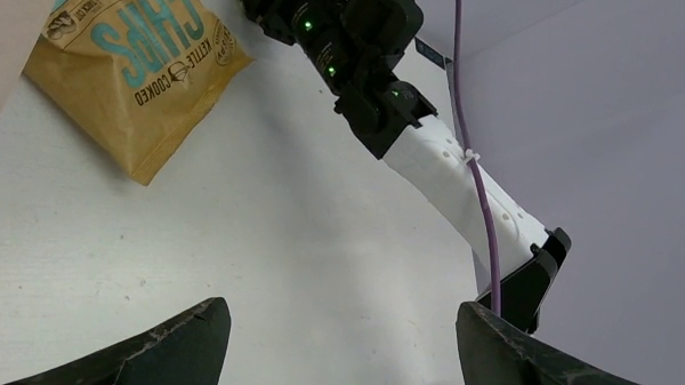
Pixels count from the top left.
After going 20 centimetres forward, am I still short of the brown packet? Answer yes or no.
yes
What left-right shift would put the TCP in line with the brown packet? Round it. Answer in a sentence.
Measured sideways from the fingers, the position of the brown packet is 19 centimetres left.
